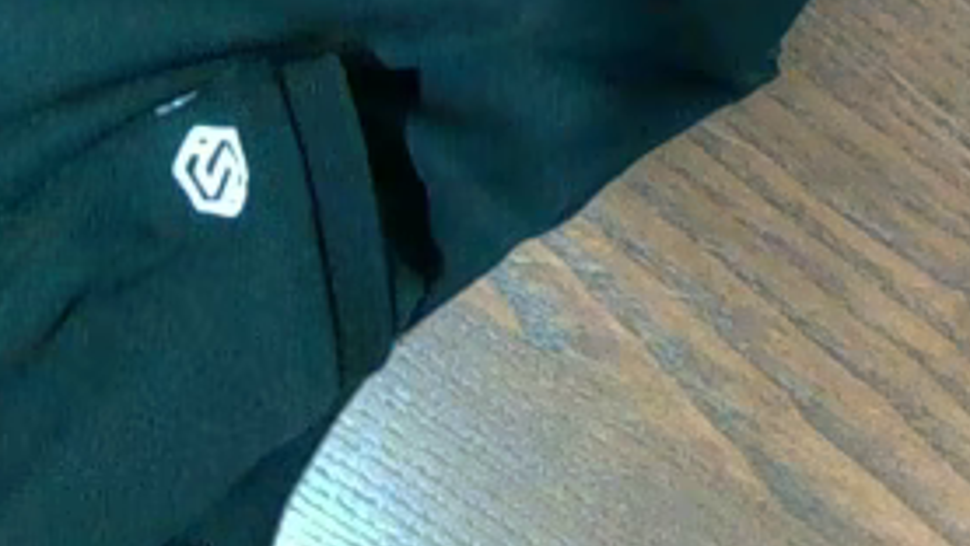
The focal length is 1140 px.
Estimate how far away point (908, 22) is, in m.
0.294
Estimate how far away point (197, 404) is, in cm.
23.6
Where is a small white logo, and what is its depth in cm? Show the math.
Position in the image: (211, 159)
Opposite edges: (210, 127), (210, 215)
Span in the image = 215 - 127 = 88 px
Physical span ~ 1.8 cm
Depth = focal length * physical span / span in the image = 1140 * 1.8 / 88 = 23.3 cm
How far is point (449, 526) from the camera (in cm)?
27.1
